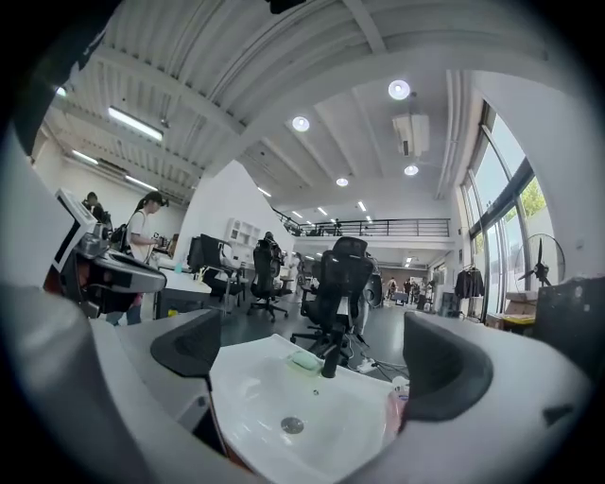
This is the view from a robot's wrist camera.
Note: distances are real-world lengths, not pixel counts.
[INFO] line length the spot at [297, 149] to the spot at [401, 330]: 7.7 metres
[INFO] distance to the spot at [421, 186] minus distance to the spot at [203, 157]: 3.1 metres
[INFO] the spot at [198, 217] distance from lens: 2.9 metres
[INFO] farther one between the spot at [418, 203] and the spot at [401, 330]: the spot at [418, 203]
[INFO] estimated 3D distance, the spot at [203, 157] to the spot at [421, 186]: 8.5 metres
[INFO] the spot at [360, 161] depth (from camera): 6.0 metres
[INFO] true distance the spot at [360, 161] to the spot at [198, 217]: 6.9 metres
